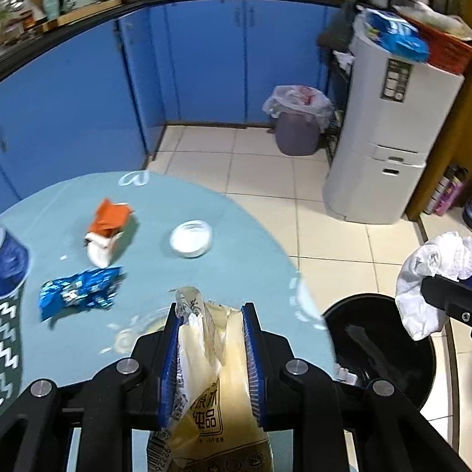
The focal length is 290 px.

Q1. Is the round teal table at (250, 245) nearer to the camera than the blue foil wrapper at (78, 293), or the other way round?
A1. The blue foil wrapper

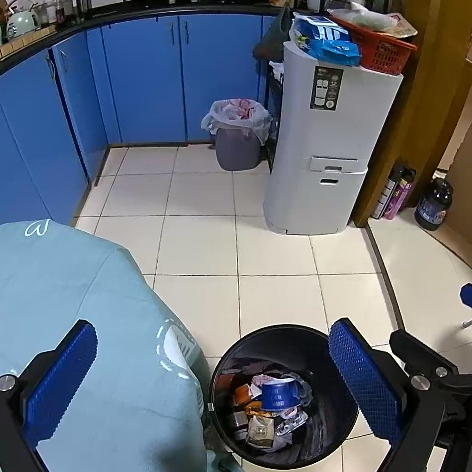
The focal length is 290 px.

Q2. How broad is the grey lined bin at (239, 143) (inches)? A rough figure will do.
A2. 9 inches

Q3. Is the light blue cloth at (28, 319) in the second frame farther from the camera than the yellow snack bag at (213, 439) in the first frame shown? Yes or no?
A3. Yes

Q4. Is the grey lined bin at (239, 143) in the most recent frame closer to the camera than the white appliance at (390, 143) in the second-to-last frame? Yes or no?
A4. No

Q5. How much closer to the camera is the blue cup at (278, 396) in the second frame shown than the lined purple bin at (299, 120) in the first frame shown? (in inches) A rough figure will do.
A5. 27 inches

